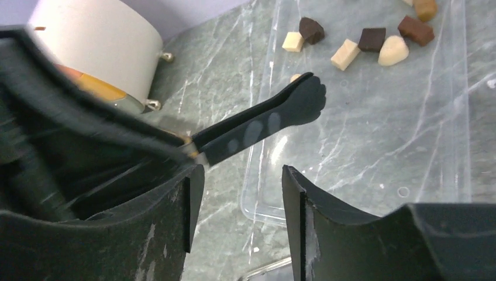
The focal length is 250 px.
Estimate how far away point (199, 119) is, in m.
0.49
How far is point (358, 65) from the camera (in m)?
0.33
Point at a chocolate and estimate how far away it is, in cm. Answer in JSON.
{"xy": [372, 38], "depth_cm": 30.6}
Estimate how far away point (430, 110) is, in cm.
26.4
